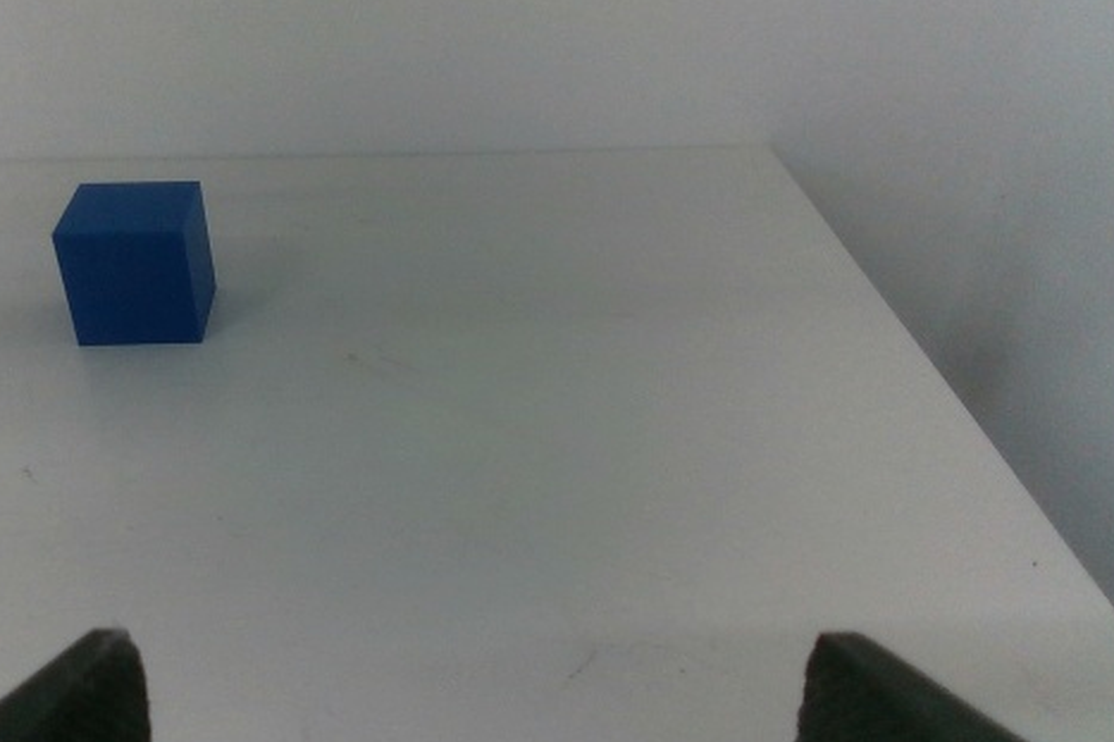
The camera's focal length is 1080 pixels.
how wide would u say the blue cube is
6.2 centimeters
